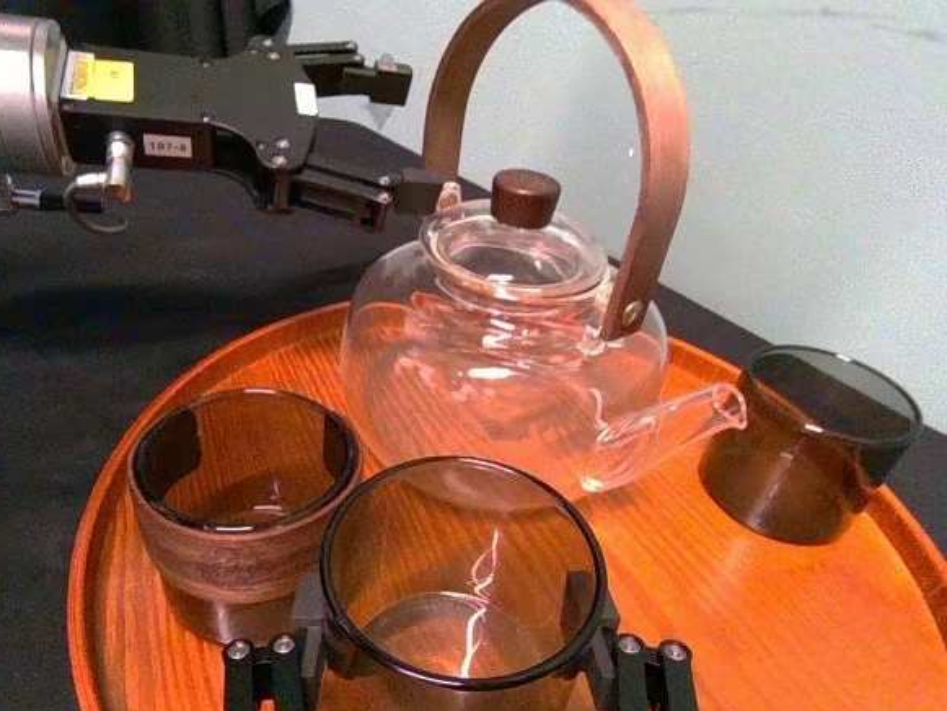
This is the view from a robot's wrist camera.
The longest visible dimension of the teapot spout at pixel (638,441) is 6.3 cm.
From where the picture was taken, the teapot spout at pixel (638,441) is about 23.7 cm away.
